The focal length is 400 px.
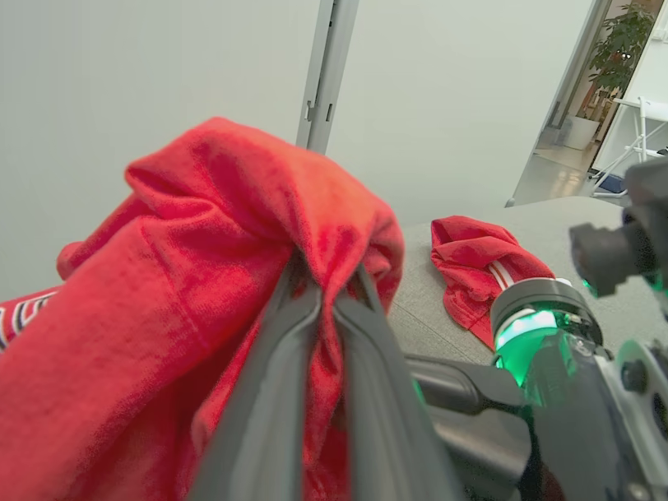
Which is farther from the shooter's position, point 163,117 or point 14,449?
point 163,117

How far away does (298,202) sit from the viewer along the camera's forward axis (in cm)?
7.9

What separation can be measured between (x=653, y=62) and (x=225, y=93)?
395.6 cm

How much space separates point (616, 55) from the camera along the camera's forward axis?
3931 mm

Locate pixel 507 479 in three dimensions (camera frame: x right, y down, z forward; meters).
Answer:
(0.043, 0.057, 0.103)

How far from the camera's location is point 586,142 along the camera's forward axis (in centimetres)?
431.9

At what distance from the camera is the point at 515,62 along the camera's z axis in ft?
3.561

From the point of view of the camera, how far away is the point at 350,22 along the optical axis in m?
0.702

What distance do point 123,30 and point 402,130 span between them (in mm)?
626

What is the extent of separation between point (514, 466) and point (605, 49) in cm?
517.4

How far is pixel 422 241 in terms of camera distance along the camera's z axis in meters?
0.619

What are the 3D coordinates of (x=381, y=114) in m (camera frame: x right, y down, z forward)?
(0.104, -0.296, 0.865)

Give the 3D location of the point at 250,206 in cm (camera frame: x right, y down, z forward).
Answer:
(-1.8, -1.0, 8.6)

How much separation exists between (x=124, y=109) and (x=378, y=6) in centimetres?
48.9

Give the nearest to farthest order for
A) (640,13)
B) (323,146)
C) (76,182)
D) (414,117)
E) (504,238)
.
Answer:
(504,238) → (76,182) → (323,146) → (414,117) → (640,13)

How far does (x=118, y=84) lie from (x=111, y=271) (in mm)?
538

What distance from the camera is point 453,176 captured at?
1.180m

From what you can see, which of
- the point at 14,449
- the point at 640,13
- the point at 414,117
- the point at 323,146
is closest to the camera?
the point at 14,449

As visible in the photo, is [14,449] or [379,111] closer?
[14,449]

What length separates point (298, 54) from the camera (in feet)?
2.192

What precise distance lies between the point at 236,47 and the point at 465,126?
70.8 centimetres

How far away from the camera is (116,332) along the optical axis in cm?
8.5
